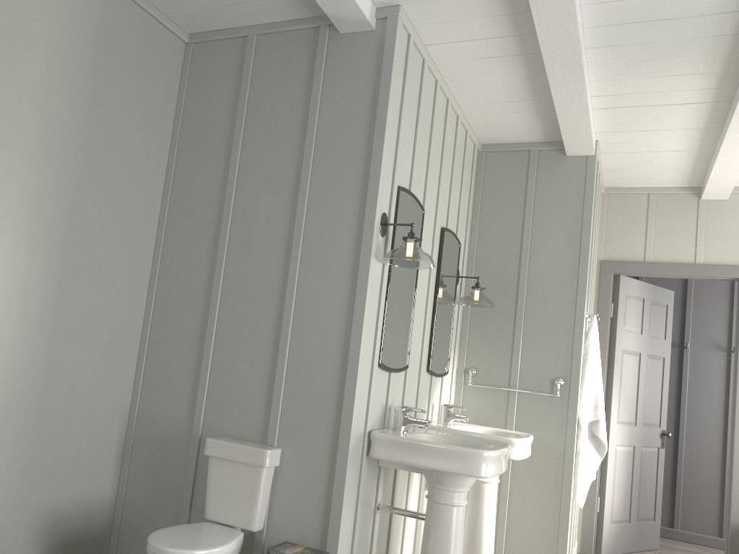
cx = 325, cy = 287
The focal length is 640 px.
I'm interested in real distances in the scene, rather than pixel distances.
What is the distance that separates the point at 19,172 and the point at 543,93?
269cm

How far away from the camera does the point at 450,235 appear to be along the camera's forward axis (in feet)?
12.5

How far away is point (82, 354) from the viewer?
2.85 metres

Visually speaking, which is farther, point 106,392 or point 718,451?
point 718,451

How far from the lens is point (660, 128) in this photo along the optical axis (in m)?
3.80

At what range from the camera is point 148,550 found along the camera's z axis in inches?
93.9

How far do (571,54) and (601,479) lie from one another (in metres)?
3.25

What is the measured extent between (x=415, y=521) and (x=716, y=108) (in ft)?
9.18

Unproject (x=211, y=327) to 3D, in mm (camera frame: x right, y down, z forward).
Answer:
(-532, 189, 3002)

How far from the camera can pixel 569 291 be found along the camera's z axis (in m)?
4.04

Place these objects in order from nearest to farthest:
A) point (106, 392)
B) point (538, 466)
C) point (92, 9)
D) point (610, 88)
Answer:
point (92, 9)
point (106, 392)
point (610, 88)
point (538, 466)

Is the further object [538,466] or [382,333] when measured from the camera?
[538,466]

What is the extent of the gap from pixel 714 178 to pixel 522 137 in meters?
1.32

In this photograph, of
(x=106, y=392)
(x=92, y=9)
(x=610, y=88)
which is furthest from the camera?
(x=610, y=88)

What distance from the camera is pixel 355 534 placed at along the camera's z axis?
108 inches

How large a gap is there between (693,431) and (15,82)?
583cm

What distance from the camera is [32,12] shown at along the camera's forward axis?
8.23 feet

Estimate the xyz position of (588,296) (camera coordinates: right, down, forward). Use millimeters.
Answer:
(1750, 65, 4234)

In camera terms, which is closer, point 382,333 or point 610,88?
point 382,333

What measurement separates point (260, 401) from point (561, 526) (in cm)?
219

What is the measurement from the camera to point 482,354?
13.8ft

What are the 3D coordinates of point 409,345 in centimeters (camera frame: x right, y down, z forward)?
(43, 29, 322)

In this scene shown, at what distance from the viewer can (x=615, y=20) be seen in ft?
9.05
